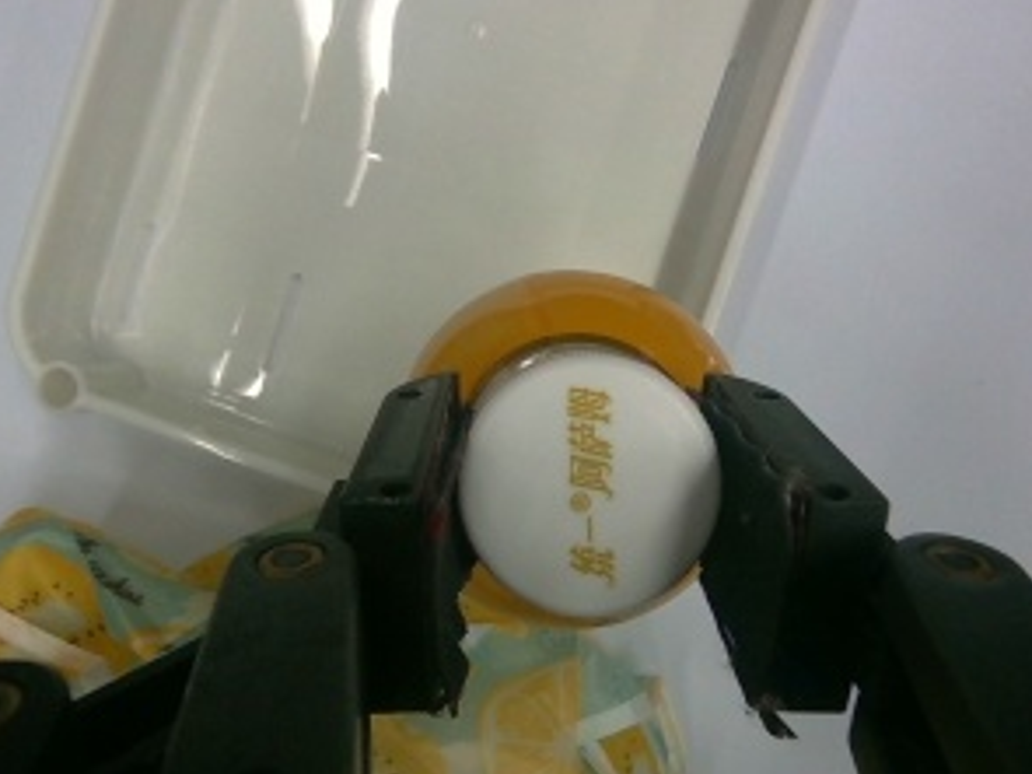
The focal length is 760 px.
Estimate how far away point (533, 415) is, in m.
0.09
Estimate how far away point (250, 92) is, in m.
0.26
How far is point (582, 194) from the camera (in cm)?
26.1
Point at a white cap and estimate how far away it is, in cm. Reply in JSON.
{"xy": [589, 478], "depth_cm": 9.3}
